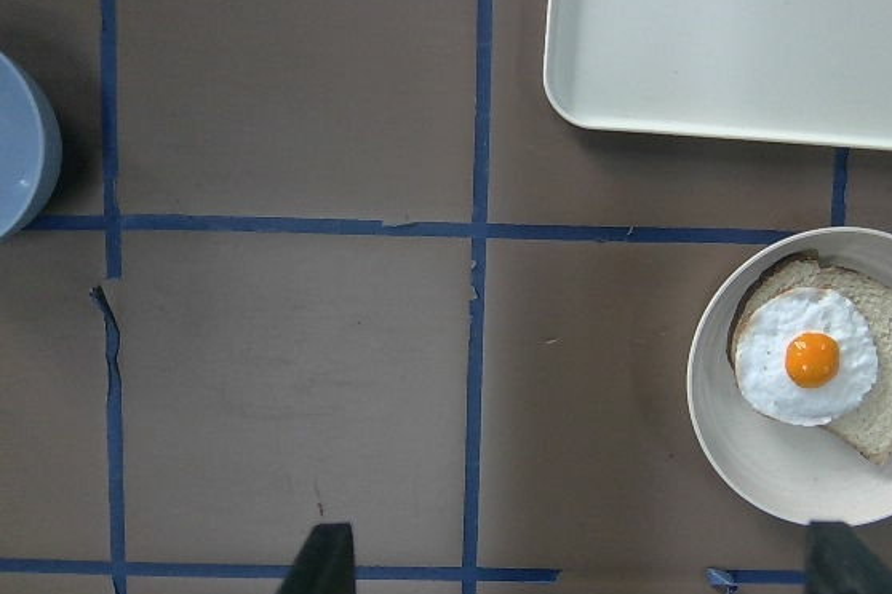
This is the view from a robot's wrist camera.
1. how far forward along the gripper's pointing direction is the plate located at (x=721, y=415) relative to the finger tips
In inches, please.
Roughly 13.1 inches
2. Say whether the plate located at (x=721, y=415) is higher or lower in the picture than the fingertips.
Higher
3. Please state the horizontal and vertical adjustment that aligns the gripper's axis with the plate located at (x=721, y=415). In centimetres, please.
12.3 centimetres right, 7.5 centimetres down
